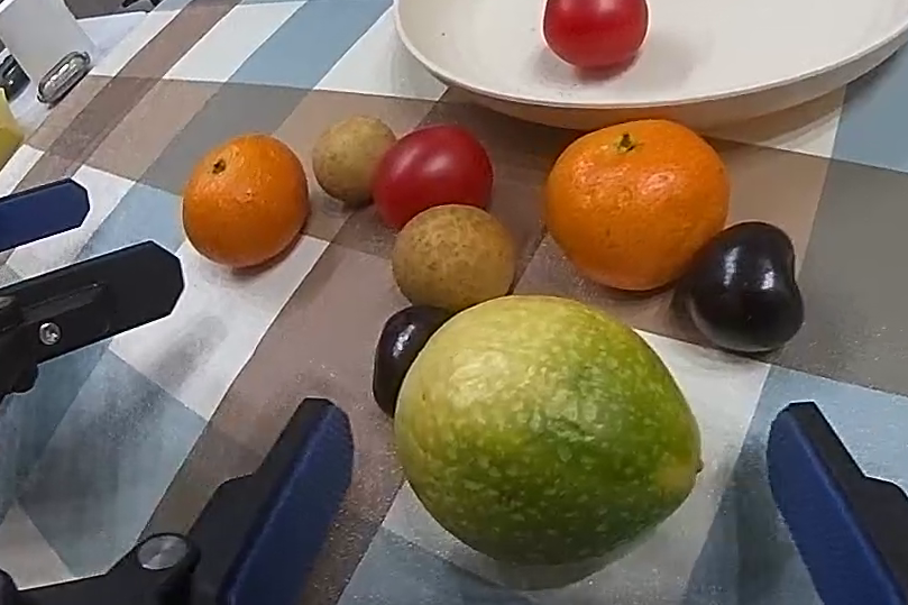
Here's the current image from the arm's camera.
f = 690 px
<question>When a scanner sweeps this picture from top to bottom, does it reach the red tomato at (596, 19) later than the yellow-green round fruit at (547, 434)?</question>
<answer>no</answer>
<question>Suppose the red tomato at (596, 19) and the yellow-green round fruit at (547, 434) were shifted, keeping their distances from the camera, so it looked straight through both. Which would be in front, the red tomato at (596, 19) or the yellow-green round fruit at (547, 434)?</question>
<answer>the yellow-green round fruit</answer>
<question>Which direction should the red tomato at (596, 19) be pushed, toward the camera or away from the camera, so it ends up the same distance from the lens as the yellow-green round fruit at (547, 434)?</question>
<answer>toward the camera</answer>
